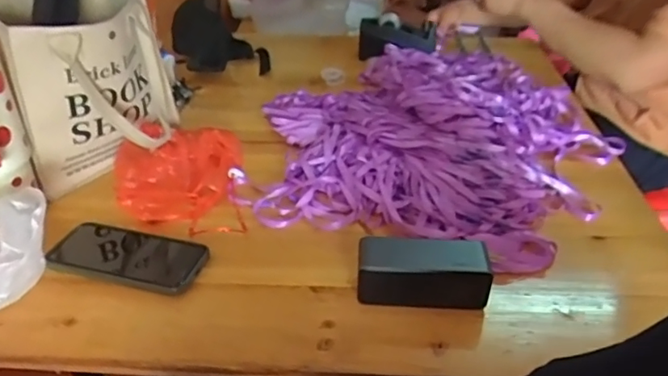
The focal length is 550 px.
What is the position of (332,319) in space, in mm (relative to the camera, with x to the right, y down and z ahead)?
(-2, 132, 548)

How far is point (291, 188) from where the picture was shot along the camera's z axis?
71.1 centimetres

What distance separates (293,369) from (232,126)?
19.16 inches

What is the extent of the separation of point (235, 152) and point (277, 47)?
0.465 metres

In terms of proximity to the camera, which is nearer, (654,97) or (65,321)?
(65,321)

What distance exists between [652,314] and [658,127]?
717mm

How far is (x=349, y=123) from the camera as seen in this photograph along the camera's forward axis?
791mm

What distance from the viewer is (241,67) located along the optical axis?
3.461ft

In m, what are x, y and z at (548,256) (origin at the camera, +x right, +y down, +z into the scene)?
(0.239, 0.077, 0.613)

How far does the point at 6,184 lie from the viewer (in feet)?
2.029

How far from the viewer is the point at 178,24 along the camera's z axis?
3.566 feet

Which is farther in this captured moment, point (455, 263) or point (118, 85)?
point (118, 85)

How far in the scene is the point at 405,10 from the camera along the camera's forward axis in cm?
183.4

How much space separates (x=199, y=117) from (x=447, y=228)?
18.60 inches

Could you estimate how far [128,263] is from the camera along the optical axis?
2.642 feet

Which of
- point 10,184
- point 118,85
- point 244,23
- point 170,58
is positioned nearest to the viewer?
point 10,184

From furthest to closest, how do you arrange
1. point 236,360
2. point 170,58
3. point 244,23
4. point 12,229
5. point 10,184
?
point 244,23
point 170,58
point 10,184
point 12,229
point 236,360

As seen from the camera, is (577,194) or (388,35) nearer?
(577,194)

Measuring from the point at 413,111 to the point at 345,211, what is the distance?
19.3 centimetres

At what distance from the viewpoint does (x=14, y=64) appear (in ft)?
1.990

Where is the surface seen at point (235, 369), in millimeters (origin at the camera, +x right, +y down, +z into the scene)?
(-91, 167, 504)

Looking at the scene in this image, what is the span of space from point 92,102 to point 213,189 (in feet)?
0.580

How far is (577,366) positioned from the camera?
1.434 ft
